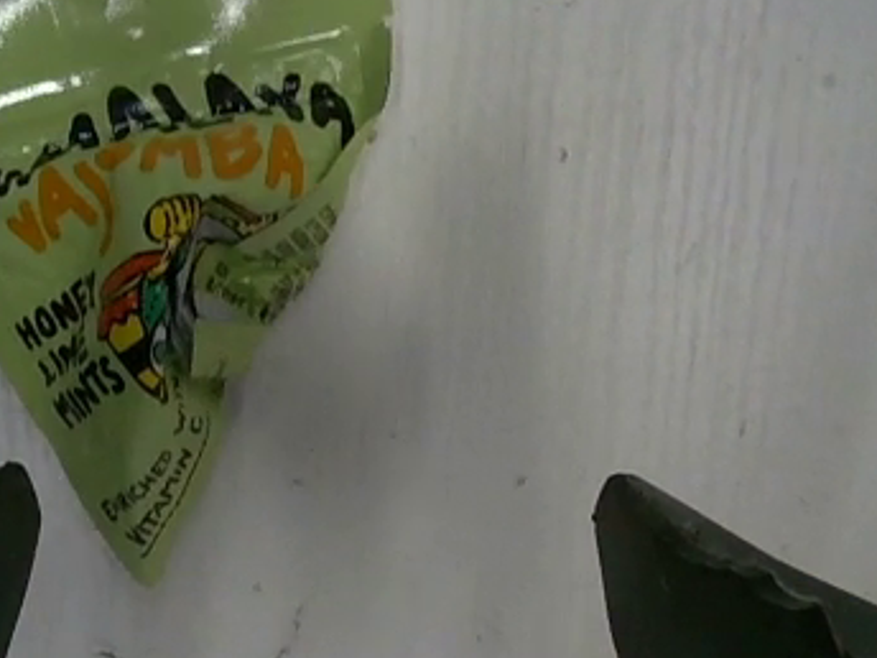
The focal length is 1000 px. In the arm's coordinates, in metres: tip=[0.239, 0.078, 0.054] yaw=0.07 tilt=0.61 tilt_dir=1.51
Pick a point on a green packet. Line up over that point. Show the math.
Green packet: pixel (131, 144)
Spot straight below the gripper: (302, 408)
Offset right in the image ≈ -0.028 m
Offset up in the image ≈ 0.050 m
Image right, in the arm's axes = (cos(yaw), sin(yaw)) = (cos(0.07), sin(0.07)) = (0.998, 0.070)
Image up, in the arm's axes = (-sin(yaw), cos(yaw)) = (-0.070, 0.998)
Move = offset right · image right + offset up · image up = -0.028 · (0.998, 0.070) + 0.050 · (-0.070, 0.998) = (-0.031, 0.048) m
Target = tip + move = (0.239, 0.078) + (-0.031, 0.048) = (0.208, 0.126) m
Distance to move = √((-0.031)² + 0.048²) = 0.057 m
Lined up already (within 0.02 m)? 0.057 ≥ 0.02, so no
